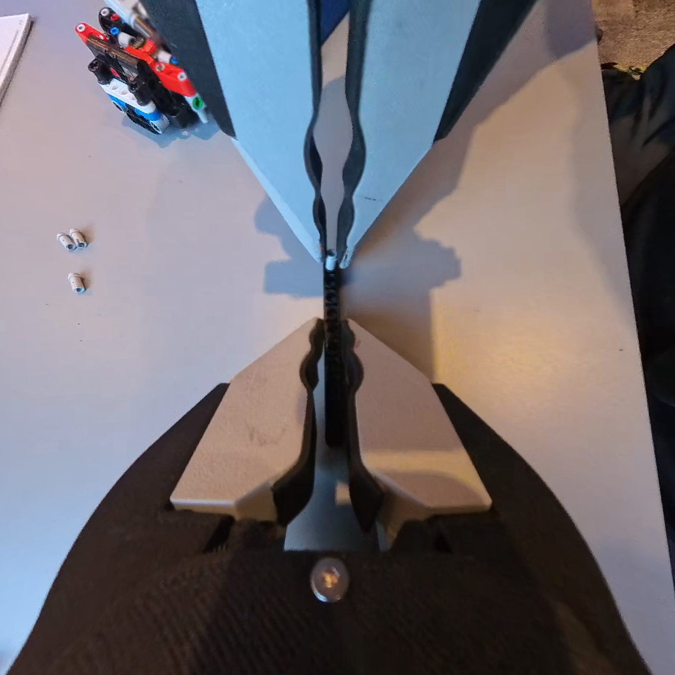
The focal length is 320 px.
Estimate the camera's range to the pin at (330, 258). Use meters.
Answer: 0.150
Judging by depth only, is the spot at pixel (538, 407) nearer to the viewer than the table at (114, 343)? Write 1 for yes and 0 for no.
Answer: 1
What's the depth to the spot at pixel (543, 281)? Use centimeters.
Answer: 15.2
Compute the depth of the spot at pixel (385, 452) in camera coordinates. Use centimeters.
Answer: 7.4
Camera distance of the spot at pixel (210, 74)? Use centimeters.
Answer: 8.5
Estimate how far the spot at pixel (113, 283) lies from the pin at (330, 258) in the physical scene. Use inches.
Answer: 4.7
